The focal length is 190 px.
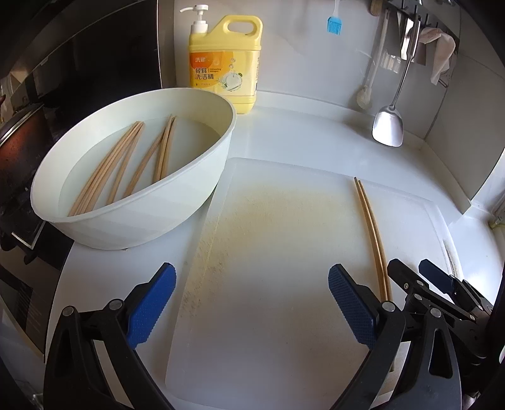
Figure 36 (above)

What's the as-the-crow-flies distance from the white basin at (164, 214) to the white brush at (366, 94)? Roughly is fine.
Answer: 49 cm.
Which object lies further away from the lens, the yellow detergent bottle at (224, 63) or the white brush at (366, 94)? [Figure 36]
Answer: The white brush.
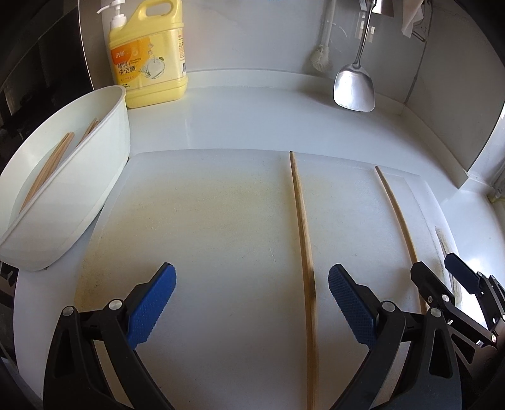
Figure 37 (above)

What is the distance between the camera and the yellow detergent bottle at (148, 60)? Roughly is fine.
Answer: 21 cm.
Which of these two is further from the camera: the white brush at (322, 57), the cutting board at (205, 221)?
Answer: The white brush.
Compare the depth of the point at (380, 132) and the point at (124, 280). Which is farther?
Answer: The point at (380, 132).
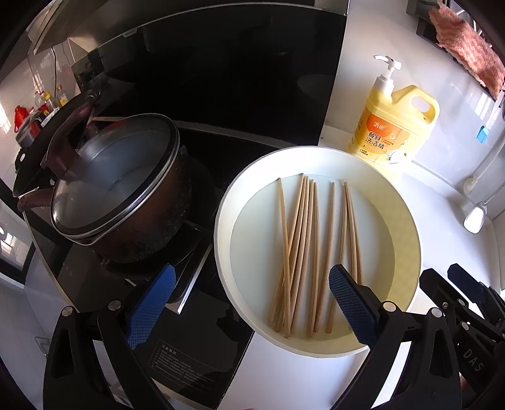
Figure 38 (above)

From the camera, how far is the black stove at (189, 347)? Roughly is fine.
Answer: 21 cm.
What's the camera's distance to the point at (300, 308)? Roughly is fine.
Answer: 22 cm.
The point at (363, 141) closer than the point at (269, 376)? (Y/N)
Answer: N.
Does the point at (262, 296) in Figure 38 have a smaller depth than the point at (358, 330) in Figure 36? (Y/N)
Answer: N.
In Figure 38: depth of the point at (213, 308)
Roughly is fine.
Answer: 24 cm.
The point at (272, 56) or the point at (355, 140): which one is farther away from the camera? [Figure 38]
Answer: The point at (355, 140).
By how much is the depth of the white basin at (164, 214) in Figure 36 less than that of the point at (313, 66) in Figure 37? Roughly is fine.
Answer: 16 cm.
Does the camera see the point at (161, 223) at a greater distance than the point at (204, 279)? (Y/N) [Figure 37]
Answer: Y.
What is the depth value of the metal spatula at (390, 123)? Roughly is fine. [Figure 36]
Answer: 33 cm.
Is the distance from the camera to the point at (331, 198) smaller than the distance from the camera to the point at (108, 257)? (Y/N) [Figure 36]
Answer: N.
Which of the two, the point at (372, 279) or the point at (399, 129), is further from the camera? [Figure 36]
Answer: The point at (399, 129).
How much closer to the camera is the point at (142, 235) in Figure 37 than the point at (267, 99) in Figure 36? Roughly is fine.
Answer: 27 cm.
